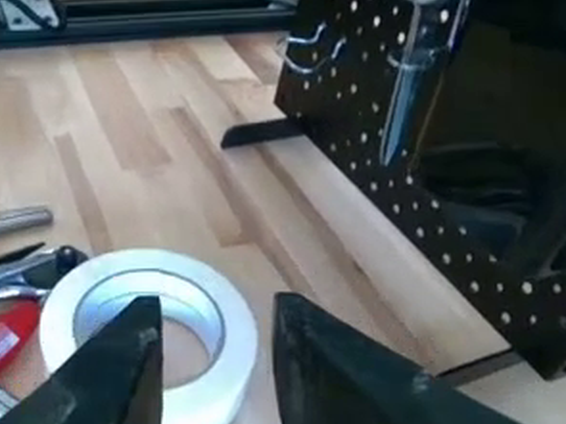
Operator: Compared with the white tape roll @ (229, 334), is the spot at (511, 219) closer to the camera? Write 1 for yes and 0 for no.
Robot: 1
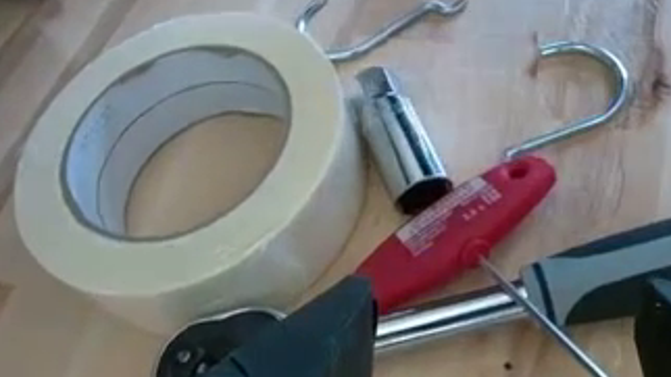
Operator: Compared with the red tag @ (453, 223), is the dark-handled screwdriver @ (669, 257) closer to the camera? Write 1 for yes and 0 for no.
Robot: 1
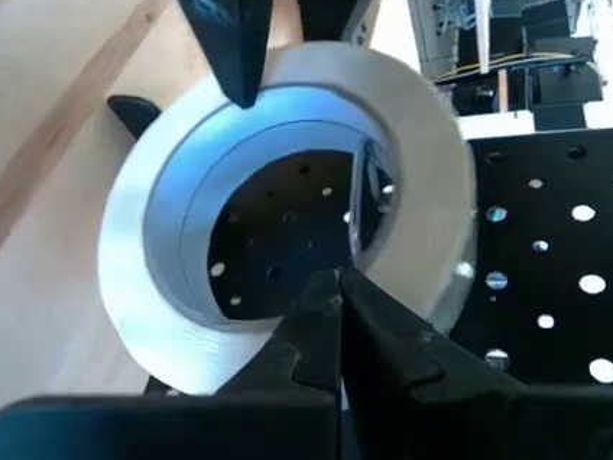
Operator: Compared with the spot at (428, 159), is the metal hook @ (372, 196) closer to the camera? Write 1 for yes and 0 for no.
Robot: 0
